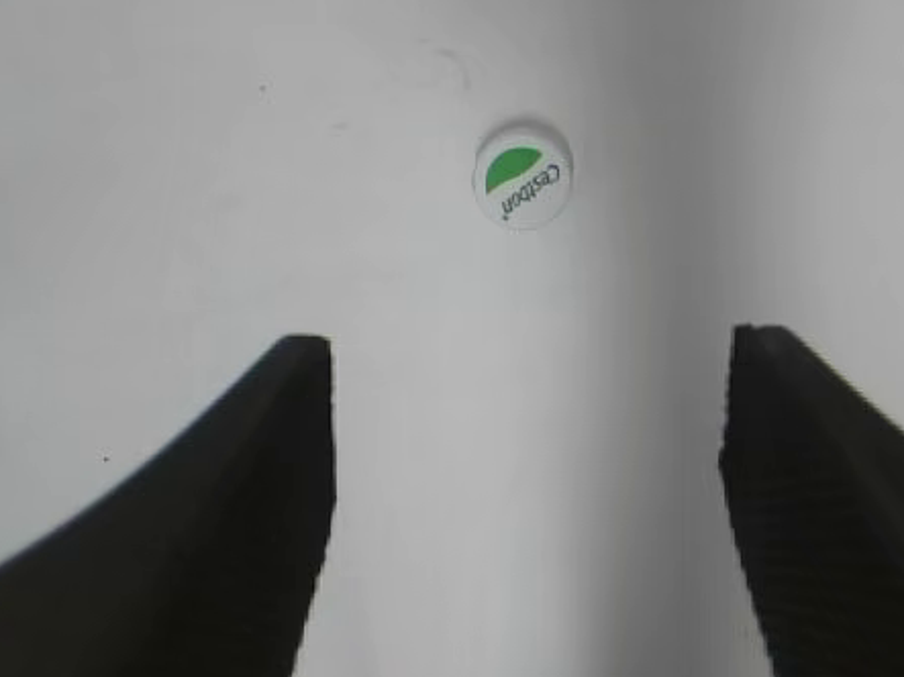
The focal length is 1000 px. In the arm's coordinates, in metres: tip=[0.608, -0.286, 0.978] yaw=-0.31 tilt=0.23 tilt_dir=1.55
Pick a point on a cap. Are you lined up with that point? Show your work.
Cap: pixel (521, 176)
Where the gripper would land: (560, 158)
Offset right in the picture ≈ -0.011 m
Offset up in the picture ≈ -0.005 m
Picture right, in the arm's axes = (cos(yaw), sin(yaw)) = (cos(-0.31), sin(-0.31)) = (0.952, -0.305)
Picture up, in the arm's axes = (-sin(yaw), cos(yaw)) = (0.305, 0.952)
Move = offset right × picture right + offset up × picture up = -0.011 × (0.952, -0.305) + (-0.005) × (0.305, 0.952) = (-0.012, -0.001) m
Target = tip + move = (0.608, -0.286) + (-0.012, -0.001) = (0.596, -0.287) m
Distance to move = √((-0.012)² + (-0.001)²) = 0.012 m
Lined up (within 0.02 m)? 0.012 < 0.02, so yes
